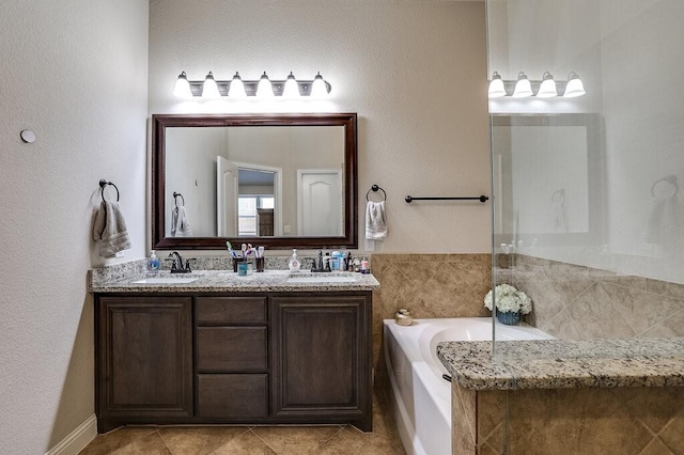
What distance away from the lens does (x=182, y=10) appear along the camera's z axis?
2531mm

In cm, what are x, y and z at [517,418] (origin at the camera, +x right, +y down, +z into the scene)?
(39, 42, 74)

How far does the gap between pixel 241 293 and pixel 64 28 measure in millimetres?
1662

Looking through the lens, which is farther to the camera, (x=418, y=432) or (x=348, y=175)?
(x=348, y=175)

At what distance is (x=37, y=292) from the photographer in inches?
61.4

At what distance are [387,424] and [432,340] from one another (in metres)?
0.59

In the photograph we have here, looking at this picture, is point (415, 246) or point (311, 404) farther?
point (415, 246)

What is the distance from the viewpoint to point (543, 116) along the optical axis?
121 centimetres

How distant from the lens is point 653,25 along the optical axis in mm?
1245

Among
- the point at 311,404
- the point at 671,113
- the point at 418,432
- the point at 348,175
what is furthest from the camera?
the point at 348,175

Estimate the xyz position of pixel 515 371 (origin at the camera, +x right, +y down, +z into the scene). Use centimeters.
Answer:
(38, 31, 72)

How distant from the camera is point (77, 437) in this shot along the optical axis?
1782 millimetres

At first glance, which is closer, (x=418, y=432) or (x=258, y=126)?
(x=418, y=432)

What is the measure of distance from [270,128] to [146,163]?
0.97 m

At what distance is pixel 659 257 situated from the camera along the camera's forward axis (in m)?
1.22

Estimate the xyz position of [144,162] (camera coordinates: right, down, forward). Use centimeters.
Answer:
(-147, -48, 249)

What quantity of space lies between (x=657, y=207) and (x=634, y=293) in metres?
0.34

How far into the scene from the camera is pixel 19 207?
147 cm

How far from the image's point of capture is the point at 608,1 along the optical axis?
133 centimetres

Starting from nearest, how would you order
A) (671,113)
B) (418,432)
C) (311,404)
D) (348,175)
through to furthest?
(671,113) → (418,432) → (311,404) → (348,175)

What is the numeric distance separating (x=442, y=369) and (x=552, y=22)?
1.82 metres

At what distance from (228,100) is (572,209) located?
2333 mm

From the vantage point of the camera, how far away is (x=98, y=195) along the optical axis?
1984 mm
